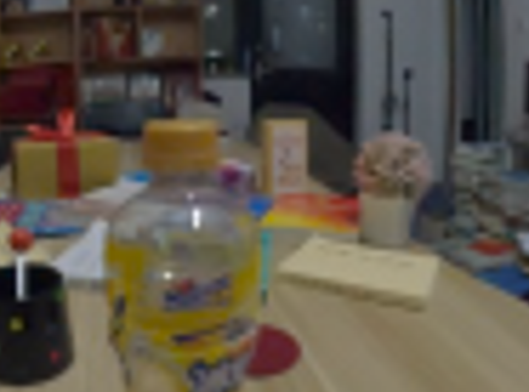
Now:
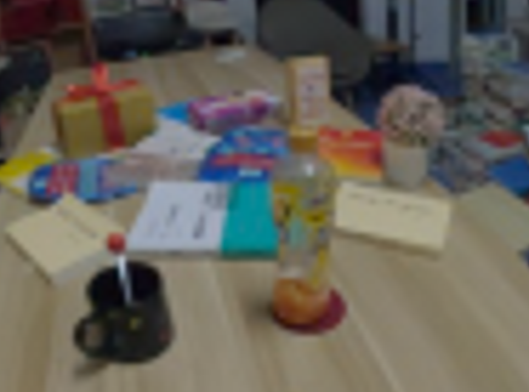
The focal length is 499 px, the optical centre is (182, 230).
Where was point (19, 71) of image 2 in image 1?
[4, 146]
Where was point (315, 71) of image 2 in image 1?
[293, 133]
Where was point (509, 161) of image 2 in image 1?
[499, 269]
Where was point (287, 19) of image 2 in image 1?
hidden
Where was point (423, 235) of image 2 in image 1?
[404, 285]
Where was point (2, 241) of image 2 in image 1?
out of view
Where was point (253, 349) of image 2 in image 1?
hidden
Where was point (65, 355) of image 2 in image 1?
out of view
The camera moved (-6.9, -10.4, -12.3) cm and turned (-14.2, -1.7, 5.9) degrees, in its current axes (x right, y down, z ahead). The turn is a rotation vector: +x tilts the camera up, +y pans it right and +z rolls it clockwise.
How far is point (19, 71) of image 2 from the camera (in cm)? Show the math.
Same point in image 1: (4, 146)
Lens distortion: too large to triangulate
Estimated depth ≈ 274.6 cm
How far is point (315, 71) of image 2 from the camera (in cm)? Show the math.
Same point in image 1: (293, 133)
Lens distortion: too large to triangulate
Estimated depth ≈ 101.5 cm
